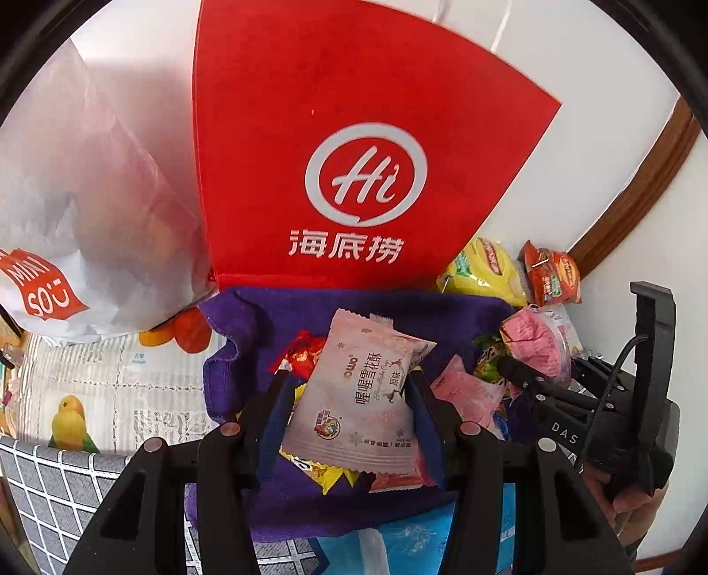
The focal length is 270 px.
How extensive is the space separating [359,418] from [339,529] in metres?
0.117

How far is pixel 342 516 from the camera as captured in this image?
153 mm

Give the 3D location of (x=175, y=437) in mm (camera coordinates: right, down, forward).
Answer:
(-145, 110, 176)

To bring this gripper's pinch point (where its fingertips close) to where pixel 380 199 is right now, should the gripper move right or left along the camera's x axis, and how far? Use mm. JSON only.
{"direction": "right", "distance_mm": 23}

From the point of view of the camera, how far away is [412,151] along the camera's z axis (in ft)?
0.501

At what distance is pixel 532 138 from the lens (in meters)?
0.136

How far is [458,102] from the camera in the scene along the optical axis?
121 millimetres

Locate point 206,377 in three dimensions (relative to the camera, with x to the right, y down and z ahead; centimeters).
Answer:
(-10.7, 5.3, 18.1)

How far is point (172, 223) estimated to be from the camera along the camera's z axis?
0.606 feet

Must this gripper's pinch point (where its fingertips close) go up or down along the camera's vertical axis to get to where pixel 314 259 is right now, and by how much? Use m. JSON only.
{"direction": "up", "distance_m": 0.075}

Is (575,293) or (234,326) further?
(575,293)

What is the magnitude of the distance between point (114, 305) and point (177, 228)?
0.085 meters

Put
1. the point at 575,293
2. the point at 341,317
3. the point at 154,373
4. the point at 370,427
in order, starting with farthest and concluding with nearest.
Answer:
the point at 575,293 → the point at 154,373 → the point at 341,317 → the point at 370,427

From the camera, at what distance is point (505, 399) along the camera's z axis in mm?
256

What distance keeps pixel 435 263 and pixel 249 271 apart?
174mm

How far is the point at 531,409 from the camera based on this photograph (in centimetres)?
14.4

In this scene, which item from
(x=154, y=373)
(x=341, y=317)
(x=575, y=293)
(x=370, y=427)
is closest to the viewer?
(x=370, y=427)

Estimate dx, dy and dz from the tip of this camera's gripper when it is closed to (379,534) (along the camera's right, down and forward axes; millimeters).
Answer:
(21, 118, 4)

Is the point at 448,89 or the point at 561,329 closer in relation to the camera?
the point at 448,89

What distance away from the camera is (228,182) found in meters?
0.149

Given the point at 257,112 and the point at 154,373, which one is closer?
the point at 257,112

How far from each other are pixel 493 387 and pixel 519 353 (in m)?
0.054

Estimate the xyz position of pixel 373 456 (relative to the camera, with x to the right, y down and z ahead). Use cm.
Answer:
(1.0, 5.9, 9.6)

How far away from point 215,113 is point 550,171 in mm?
422

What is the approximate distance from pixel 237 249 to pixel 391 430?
17.4 centimetres

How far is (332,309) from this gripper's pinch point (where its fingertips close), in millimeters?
141

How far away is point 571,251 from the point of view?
0.468 m
